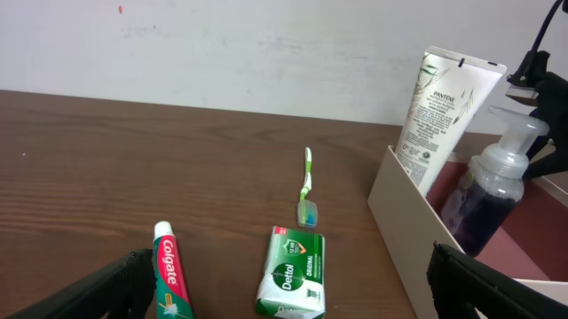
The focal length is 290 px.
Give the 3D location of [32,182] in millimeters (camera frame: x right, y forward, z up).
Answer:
(-311, 349, -27)

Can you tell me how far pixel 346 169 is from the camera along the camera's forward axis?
1.548 ft

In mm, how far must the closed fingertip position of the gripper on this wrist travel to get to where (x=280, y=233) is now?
203

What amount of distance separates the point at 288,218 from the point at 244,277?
0.326ft

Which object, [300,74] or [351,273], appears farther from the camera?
[300,74]

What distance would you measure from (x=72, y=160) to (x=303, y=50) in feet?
1.39

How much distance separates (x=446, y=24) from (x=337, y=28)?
0.21 metres

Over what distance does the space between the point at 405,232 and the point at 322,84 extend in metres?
0.38

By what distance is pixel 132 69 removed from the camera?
21.59 inches

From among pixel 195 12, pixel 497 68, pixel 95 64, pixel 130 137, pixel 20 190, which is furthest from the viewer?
pixel 95 64

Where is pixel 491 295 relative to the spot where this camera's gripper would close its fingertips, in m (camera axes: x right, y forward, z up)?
(0.049, -0.028, 0.002)

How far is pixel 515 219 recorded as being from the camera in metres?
0.38

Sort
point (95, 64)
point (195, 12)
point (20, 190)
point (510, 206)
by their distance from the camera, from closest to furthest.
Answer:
point (510, 206), point (20, 190), point (195, 12), point (95, 64)

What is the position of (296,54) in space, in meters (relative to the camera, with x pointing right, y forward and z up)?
(0.019, 0.559, 0.205)

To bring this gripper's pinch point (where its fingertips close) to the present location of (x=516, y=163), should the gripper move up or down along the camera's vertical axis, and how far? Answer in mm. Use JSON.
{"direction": "up", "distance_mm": 30}

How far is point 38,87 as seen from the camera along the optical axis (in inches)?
21.73

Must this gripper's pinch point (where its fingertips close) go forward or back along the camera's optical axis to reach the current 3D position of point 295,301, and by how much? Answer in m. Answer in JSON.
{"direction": "forward", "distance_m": 0.140}

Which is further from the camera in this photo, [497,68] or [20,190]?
[20,190]

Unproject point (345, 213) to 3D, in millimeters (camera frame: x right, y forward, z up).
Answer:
(77, 380, -70)

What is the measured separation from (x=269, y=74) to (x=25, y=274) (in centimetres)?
46.7

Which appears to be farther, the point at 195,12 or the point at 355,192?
the point at 195,12

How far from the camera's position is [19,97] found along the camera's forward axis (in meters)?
0.54

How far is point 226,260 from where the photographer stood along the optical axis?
0.954 feet

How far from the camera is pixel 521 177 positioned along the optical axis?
298mm

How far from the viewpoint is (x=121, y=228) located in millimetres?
308

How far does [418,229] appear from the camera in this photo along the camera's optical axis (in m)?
0.29

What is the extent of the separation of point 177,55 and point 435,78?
0.45 meters
